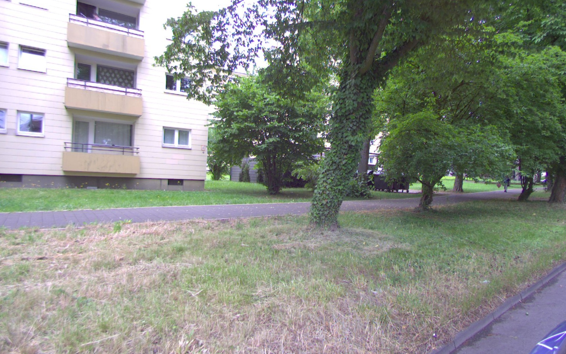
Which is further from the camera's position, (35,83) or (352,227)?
(35,83)

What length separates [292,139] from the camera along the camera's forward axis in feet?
61.4

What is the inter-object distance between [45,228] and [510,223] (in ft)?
37.2

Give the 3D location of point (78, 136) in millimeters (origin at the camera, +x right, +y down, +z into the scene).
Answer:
(-9742, -1865, 15883)

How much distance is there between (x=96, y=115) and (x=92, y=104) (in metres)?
0.86

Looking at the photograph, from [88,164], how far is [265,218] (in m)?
10.1

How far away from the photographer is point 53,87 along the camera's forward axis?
1445 cm

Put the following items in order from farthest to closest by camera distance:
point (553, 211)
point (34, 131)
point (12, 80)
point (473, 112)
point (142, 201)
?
1. point (34, 131)
2. point (12, 80)
3. point (553, 211)
4. point (473, 112)
5. point (142, 201)

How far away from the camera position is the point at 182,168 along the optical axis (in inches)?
682

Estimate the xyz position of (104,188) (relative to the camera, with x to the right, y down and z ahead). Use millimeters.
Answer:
(-7803, 499, 14623)

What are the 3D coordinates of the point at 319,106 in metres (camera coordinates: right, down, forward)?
(0.66, -1.22, 6.07)

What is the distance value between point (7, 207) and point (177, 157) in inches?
358

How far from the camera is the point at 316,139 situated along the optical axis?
645 centimetres

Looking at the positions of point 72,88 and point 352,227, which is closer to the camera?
point 352,227

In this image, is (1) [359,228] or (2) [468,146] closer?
(1) [359,228]

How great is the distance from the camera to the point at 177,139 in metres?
17.3

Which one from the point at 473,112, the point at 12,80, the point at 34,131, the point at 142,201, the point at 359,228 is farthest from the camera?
the point at 34,131

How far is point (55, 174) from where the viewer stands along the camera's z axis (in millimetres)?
14563

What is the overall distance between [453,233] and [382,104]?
548 centimetres

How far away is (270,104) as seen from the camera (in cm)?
1434

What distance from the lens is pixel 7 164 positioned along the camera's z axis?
45.0ft

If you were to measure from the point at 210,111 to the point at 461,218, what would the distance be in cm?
1268

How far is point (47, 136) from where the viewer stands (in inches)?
566
